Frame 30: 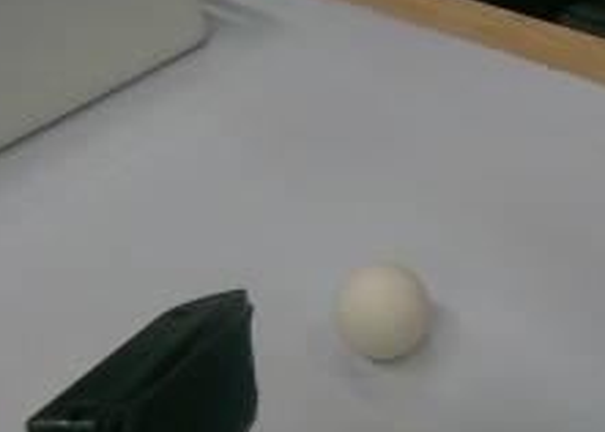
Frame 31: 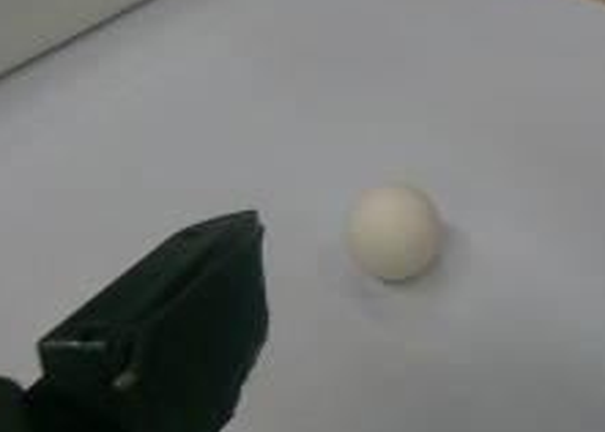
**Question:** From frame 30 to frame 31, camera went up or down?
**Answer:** Down.

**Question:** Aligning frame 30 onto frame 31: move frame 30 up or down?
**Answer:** Up.

